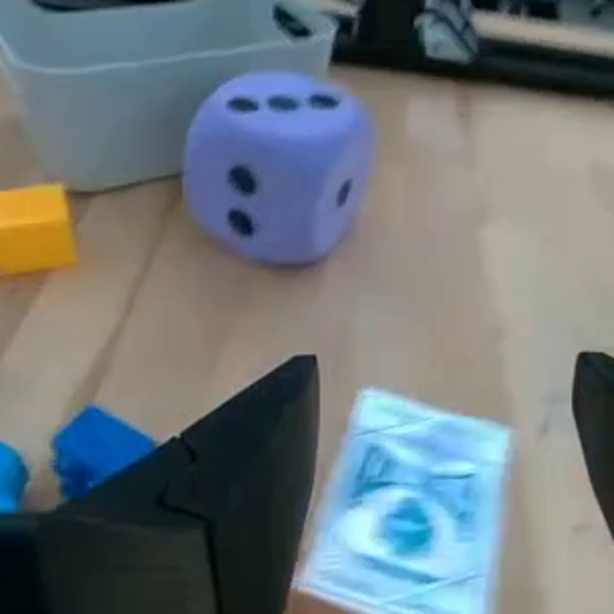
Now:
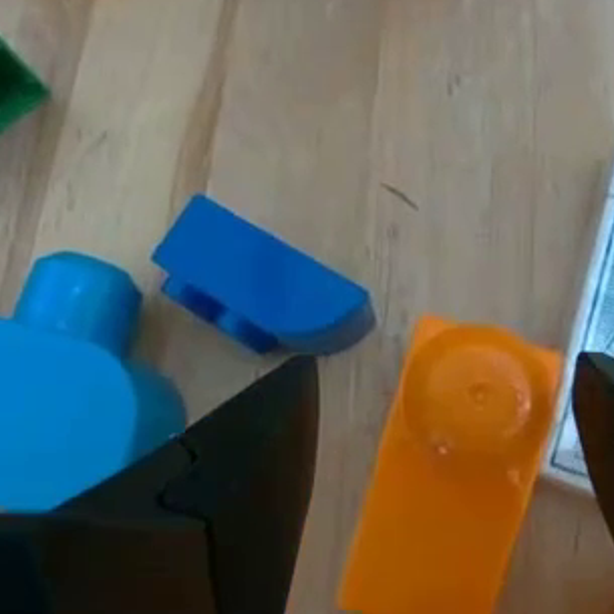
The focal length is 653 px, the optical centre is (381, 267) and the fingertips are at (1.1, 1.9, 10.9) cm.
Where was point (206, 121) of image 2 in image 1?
[96, 378]
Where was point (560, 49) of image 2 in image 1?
[331, 352]
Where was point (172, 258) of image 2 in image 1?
[68, 441]
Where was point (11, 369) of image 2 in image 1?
out of view
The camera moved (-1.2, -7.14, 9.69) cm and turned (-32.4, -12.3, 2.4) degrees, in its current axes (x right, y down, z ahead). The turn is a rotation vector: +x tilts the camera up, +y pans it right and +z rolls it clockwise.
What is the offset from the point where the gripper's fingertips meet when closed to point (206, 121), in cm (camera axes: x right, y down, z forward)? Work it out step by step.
Same point in image 1: (96, 378)
Lens distortion: small
Without the rotation = (96, 378) rotated by (32.4, 12.3, -2.4) degrees = (239, 7)
Disparity in y = 7 - 121 = -114 px
Pixels from centre = 7 - 267 = -260 px
Depth = (focal length · move down - pixels from centre · move ahead) / disparity = (653 · (-7.14) - (-260) · 9.69) / (-114) = (-4662.42 - (-2519.4)) / (-114) = -2143.02 / (-114) = 18.8 cm
Right of the camera = (x - centre x) · depth / focal length = (206 - 381) · 18.8 / 653 = -5.0 cm
Down from the camera = (y - centre y) · depth / focal length = (121 - 267) · 18.8 / 653 = -4.2 cm
Offset = (right, down, depth) - fingertips = (-5.0, -4.2, 18.8) - (1.1, 1.9, 10.9) = (-6.1, -6.1, 7.9) cm
Between the fingers? no
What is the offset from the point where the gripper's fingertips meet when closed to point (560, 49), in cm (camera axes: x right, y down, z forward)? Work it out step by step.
Same point in image 1: (331, 352)
Lens distortion: small
Without the rotation = (331, 352) rotated by (32.4, 12.3, -2.4) degrees = (473, -41)
Disparity in y = -41 - 49 = -90 px
Pixels from centre = -41 - 267 = -308 px
Depth = (focal length · move down - pixels from centre · move ahead) / disparity = (653 · (-7.14) - (-308) · 9.69) / (-90) = (-4662.42 - (-2984.52)) / (-90) = -1677.9 / (-90) = 18.6 cm
Right of the camera = (x - centre x) · depth / focal length = (560 - 381) · 18.6 / 653 = 5.1 cm
Down from the camera = (y - centre y) · depth / focal length = (49 - 267) · 18.6 / 653 = -6.2 cm
Offset = (right, down, depth) - fingertips = (5.1, -6.2, 18.6) - (1.1, 1.9, 10.9) = (4.0, -8.1, 7.7) cm
Between the fingers? no
